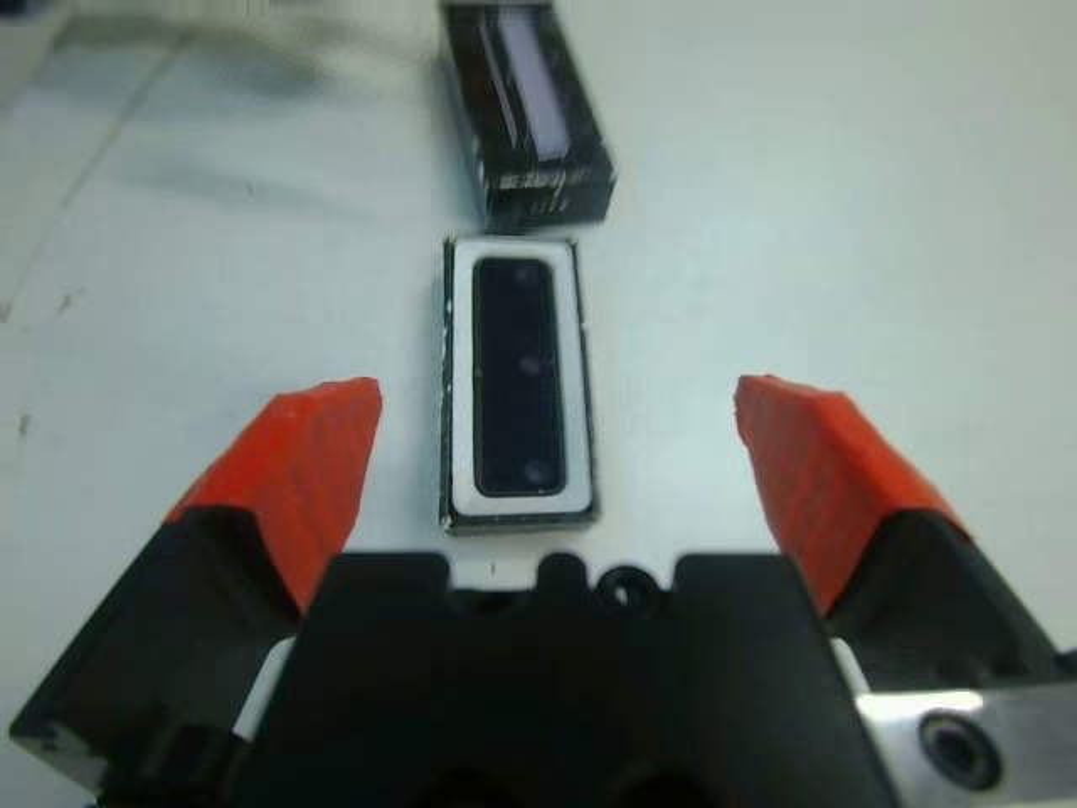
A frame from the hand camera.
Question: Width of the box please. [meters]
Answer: about 0.047 meters

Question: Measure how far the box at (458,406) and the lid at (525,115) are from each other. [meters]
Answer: about 0.125 meters

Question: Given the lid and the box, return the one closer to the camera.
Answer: the box

